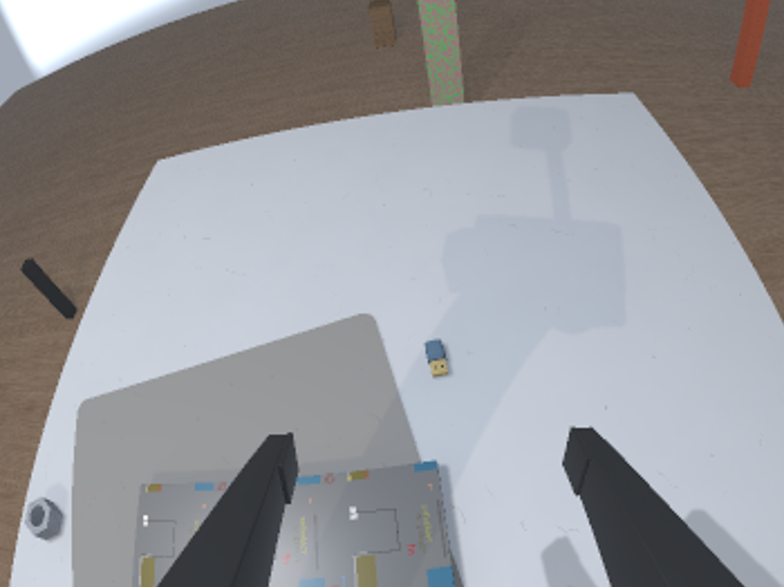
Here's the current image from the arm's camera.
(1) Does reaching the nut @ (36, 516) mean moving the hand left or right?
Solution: left
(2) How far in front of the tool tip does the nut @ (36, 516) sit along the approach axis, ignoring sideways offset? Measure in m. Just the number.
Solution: 0.099
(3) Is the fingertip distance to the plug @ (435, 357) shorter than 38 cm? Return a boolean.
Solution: True
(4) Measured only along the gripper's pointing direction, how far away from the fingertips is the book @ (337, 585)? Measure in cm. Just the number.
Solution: 6.0
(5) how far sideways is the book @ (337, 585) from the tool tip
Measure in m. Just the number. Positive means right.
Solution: -0.049
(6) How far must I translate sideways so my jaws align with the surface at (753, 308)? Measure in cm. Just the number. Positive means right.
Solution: 30.5
